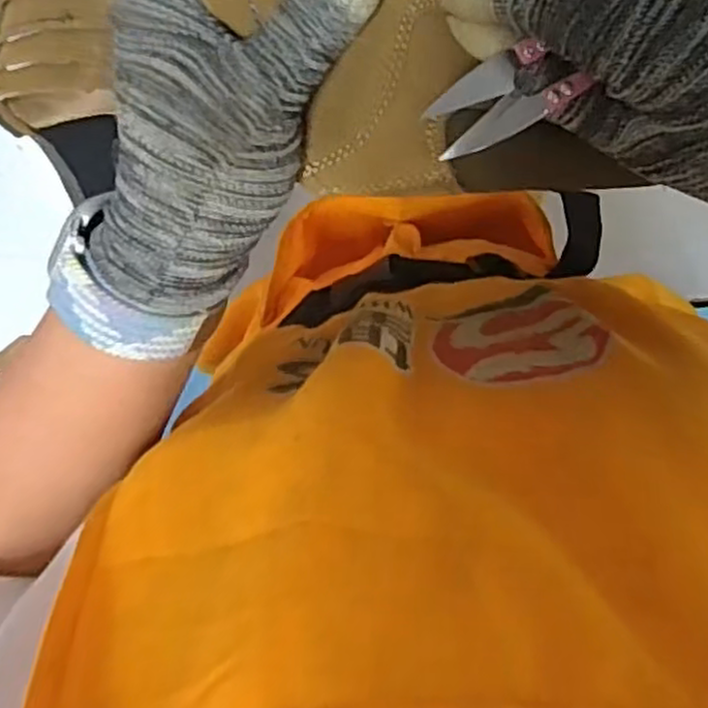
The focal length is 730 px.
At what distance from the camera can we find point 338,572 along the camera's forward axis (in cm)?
22.5

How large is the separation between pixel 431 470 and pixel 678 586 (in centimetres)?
7.8

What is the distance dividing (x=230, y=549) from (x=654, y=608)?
0.391 feet

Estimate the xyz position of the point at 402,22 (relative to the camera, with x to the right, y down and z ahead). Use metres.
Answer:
(0.016, -0.110, 0.221)

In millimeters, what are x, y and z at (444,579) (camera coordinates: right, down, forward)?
(27, 57, 223)

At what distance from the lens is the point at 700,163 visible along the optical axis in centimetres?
19.3

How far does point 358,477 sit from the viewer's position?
0.247 m

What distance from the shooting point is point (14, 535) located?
12.40 inches

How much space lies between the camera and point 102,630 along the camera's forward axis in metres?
0.245

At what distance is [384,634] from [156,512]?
91 millimetres

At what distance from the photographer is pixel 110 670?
232 mm

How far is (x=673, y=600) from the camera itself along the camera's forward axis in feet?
0.694

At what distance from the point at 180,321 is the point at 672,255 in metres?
0.486

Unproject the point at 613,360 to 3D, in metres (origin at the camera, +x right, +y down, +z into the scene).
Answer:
(0.101, 0.000, 0.280)

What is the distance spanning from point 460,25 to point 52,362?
0.651 feet

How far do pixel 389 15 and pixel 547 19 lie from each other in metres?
0.063

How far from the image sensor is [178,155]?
22.2 cm

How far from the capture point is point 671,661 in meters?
0.200
